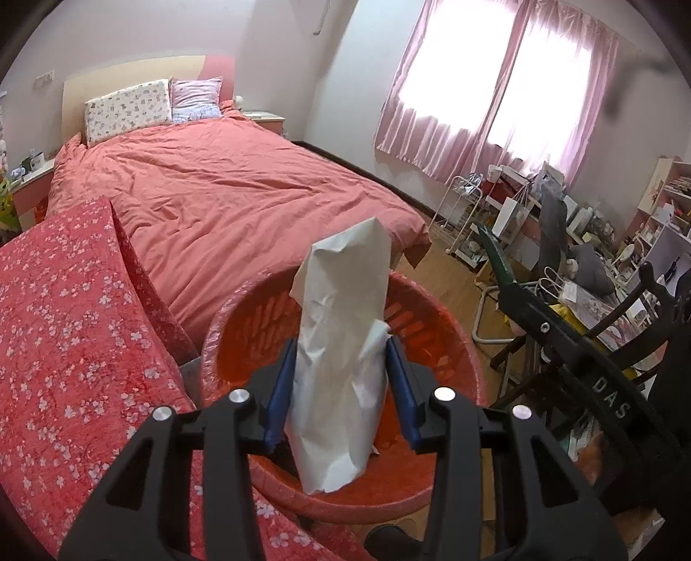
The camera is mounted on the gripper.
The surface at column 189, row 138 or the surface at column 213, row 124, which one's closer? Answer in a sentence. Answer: The surface at column 189, row 138 is nearer the lens.
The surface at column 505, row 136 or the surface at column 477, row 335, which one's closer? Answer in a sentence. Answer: The surface at column 477, row 335 is nearer the lens.
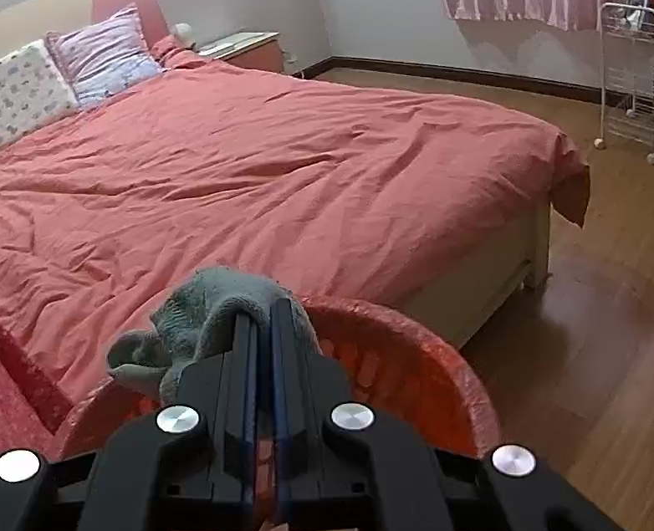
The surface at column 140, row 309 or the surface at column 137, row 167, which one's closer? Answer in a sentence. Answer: The surface at column 140, row 309 is nearer the lens.
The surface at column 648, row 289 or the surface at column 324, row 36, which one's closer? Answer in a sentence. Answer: The surface at column 648, row 289 is nearer the lens.
